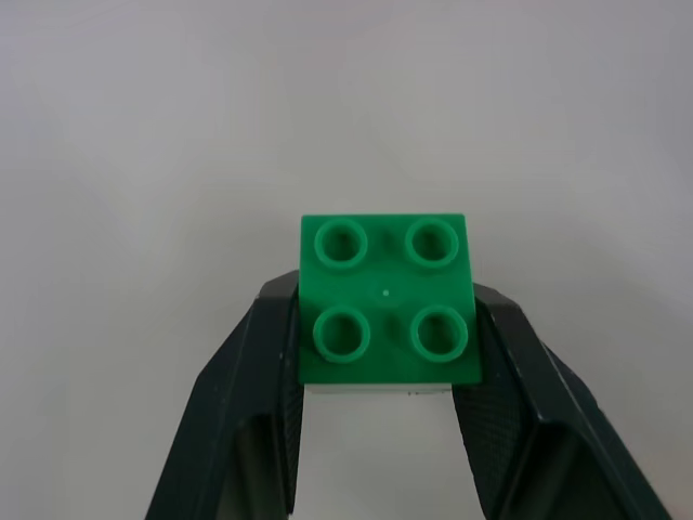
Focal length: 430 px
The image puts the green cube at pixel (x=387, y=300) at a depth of 3.1 inches.
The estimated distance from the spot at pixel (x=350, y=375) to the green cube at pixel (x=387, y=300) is 0.6 inches.
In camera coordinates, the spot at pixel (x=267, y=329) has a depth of 2.7 inches.
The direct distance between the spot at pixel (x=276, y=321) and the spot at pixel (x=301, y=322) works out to 0.3 inches.
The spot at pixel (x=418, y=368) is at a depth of 2.9 inches.
